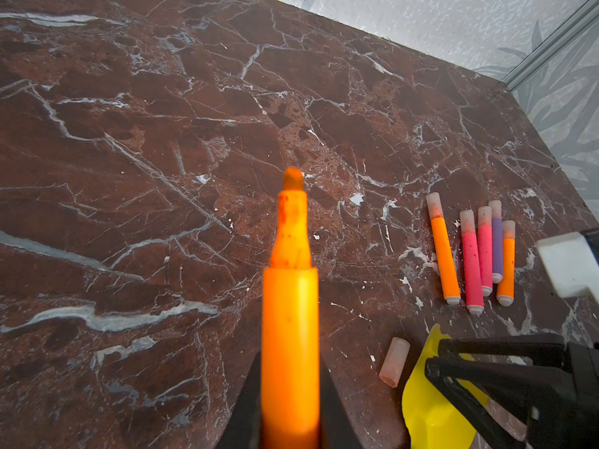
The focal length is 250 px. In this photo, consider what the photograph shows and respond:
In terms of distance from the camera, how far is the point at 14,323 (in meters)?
0.15

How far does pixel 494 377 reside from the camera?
6.44 inches

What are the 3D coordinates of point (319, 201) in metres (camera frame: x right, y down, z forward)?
(0.021, -0.023, 0.280)

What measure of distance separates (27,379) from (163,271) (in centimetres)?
9.0

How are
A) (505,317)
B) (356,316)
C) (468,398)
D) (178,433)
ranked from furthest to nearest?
(505,317) → (356,316) → (468,398) → (178,433)

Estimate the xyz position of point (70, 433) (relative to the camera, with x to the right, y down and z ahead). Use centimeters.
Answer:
(-13.2, 11.3, 14.1)

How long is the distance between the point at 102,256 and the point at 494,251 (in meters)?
0.43

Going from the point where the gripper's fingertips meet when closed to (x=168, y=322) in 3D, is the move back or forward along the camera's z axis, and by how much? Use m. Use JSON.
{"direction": "forward", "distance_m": 0.087}

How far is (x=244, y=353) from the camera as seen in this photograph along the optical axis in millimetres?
192

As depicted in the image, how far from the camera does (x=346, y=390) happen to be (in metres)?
0.21

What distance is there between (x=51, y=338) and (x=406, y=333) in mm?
280

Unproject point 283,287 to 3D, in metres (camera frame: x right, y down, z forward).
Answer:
(-0.004, 0.015, 0.063)

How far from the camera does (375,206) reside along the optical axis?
30.8 cm

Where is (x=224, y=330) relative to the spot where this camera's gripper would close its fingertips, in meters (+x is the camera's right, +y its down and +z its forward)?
(-0.054, 0.026, 0.098)

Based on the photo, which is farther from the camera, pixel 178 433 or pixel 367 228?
pixel 367 228

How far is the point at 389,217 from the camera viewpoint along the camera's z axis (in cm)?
31.0

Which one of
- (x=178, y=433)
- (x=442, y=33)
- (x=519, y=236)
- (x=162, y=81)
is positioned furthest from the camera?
(x=442, y=33)

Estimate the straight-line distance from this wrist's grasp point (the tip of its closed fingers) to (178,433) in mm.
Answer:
122

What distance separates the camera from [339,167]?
1.032 ft

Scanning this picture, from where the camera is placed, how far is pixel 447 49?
61.3cm

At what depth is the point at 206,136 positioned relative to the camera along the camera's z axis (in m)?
0.26

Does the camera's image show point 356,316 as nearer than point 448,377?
No

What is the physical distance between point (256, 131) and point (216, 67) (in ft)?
0.33

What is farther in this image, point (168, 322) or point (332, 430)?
point (168, 322)

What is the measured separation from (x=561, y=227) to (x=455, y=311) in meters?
0.34

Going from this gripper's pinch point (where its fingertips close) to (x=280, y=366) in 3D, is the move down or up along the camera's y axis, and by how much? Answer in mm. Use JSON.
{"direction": "up", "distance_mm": 18}

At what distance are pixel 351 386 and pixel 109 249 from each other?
21.7 centimetres
